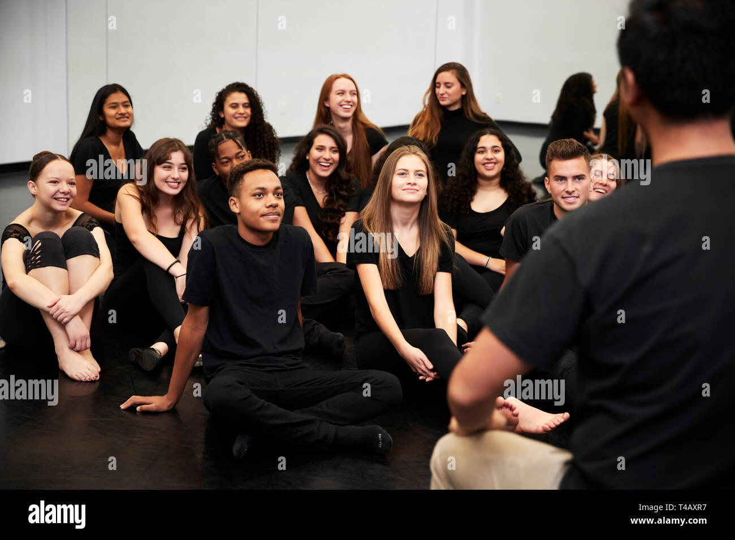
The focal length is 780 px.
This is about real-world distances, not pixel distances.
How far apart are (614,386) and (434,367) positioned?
169cm

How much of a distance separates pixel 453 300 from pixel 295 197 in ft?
3.40

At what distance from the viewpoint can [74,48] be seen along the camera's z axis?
7.39 m

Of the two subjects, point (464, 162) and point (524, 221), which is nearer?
point (524, 221)

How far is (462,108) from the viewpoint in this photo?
192 inches

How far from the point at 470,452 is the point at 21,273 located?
2.29 m

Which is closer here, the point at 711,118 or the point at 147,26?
the point at 711,118

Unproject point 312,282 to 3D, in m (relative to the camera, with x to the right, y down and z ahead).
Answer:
(-0.20, 0.05, 2.78)

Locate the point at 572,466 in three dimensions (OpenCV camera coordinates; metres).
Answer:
(0.31, 0.30, 1.19)

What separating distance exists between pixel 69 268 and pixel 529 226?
6.06 ft

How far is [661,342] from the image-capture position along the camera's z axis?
104 centimetres

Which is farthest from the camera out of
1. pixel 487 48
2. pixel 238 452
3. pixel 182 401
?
pixel 487 48

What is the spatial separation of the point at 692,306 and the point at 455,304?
101 inches

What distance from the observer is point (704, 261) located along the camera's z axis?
1024 mm

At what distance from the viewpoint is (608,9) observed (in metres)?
11.7

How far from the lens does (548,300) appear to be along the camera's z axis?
1.05 meters

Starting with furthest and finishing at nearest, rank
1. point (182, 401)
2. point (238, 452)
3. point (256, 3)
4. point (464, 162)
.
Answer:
point (256, 3), point (464, 162), point (182, 401), point (238, 452)

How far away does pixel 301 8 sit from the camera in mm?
9430

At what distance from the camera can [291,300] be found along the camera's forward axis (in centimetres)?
267

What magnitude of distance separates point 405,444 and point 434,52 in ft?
33.8

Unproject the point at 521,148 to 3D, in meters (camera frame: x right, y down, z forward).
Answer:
(2.09, -1.65, 10.57)

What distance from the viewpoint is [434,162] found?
458cm

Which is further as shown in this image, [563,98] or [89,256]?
[563,98]
